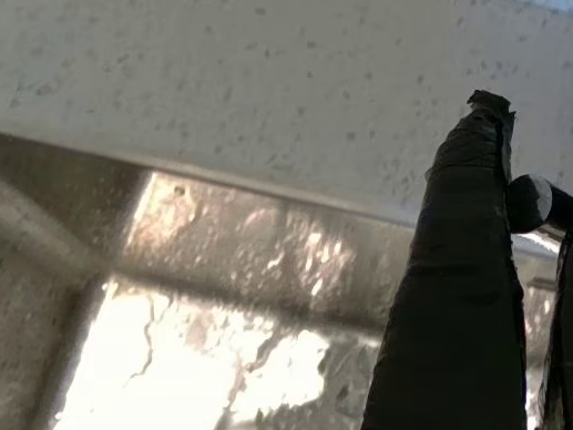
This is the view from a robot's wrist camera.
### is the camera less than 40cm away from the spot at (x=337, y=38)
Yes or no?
yes

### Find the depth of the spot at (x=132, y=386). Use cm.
Maybe 42.9cm.

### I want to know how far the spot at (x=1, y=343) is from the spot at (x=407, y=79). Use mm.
About 225mm.

